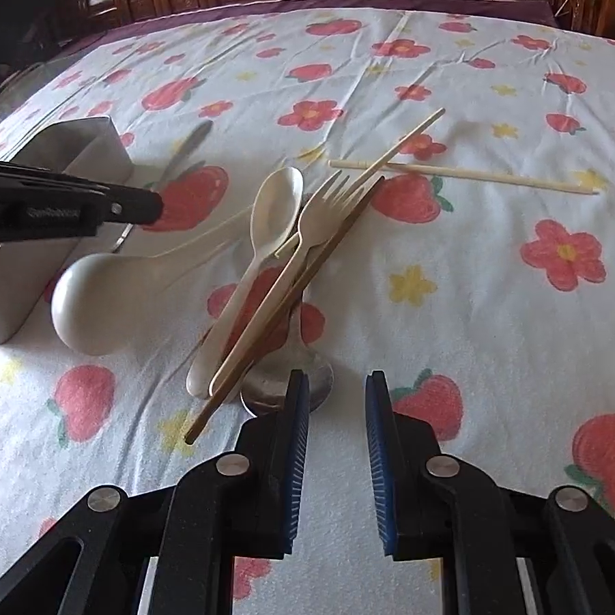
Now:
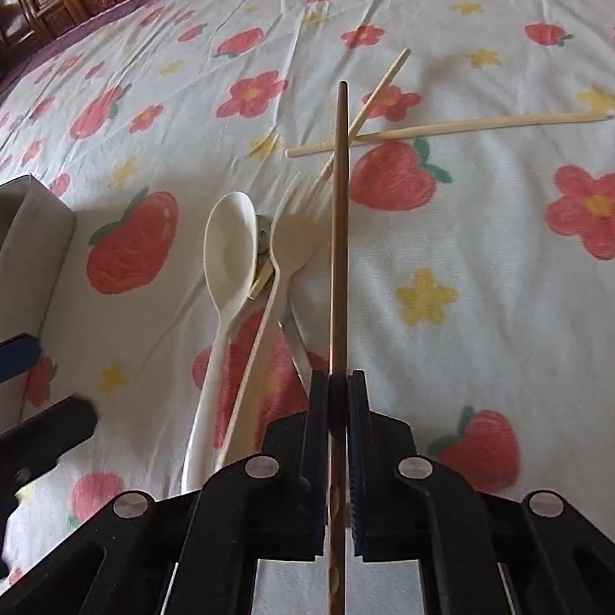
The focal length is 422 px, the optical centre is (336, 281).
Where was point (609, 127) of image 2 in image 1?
[592, 200]
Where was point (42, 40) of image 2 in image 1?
[121, 20]
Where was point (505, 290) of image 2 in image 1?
[475, 293]
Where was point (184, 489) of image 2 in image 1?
[170, 388]
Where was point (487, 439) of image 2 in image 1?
[437, 397]
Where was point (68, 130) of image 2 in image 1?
[140, 100]
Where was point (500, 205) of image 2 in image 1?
[486, 235]
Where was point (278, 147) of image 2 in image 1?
[323, 157]
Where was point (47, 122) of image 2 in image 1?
[120, 89]
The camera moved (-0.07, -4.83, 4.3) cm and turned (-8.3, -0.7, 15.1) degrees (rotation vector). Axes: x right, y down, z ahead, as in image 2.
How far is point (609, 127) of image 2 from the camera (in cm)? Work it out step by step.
In image 1: (592, 200)
Lens distortion: too large to triangulate
Depth by eye ≈ 19.4 cm
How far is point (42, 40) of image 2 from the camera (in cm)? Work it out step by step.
In image 1: (121, 20)
Lens distortion: too large to triangulate
Depth by eye ≈ 115.9 cm
